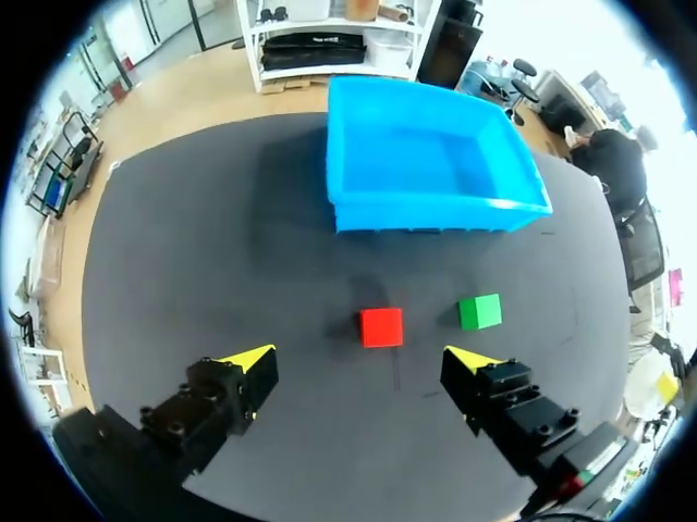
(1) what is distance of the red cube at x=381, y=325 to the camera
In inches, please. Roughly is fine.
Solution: Approximately 7 in.
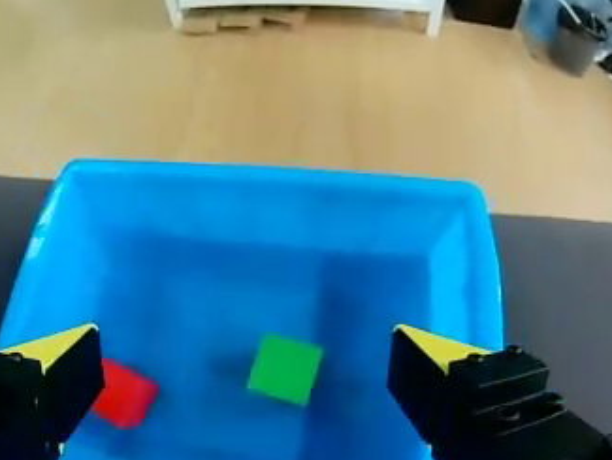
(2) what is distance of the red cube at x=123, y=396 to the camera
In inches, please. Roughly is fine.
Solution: Approximately 7 in.
